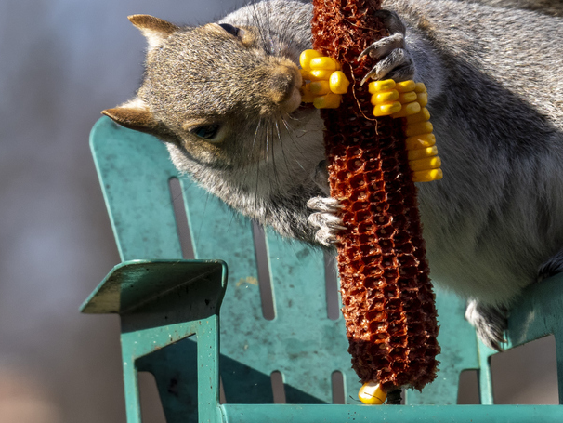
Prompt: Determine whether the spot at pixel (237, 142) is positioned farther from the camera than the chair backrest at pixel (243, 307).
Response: No.

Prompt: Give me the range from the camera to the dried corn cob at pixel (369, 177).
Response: Around 45.9 cm.

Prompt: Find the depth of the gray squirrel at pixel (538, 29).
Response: 60.1 cm or so.

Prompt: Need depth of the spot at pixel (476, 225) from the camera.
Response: The depth is 55.1 cm.

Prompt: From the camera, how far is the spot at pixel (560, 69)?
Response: About 58.1 cm.

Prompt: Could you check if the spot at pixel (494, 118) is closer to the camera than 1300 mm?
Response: Yes.

